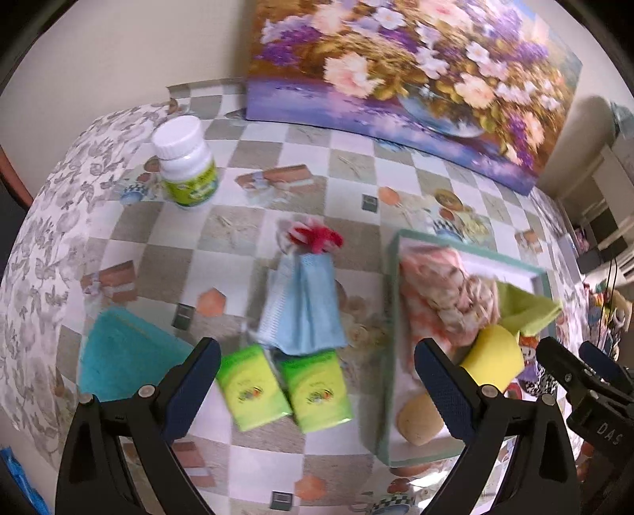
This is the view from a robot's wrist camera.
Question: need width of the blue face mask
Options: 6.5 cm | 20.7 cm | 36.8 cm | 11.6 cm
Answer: 6.5 cm

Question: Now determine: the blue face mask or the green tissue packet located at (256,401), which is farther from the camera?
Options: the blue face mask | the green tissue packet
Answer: the blue face mask

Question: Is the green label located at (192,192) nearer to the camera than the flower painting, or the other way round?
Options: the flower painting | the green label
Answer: the green label

